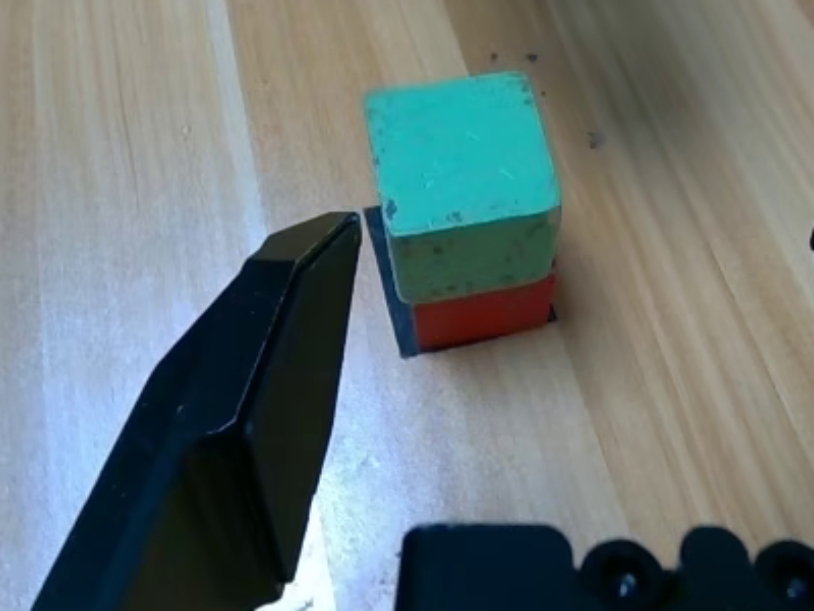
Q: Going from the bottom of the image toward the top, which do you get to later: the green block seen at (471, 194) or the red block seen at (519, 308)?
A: The green block
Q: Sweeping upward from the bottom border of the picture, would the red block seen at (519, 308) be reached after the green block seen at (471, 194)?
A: No
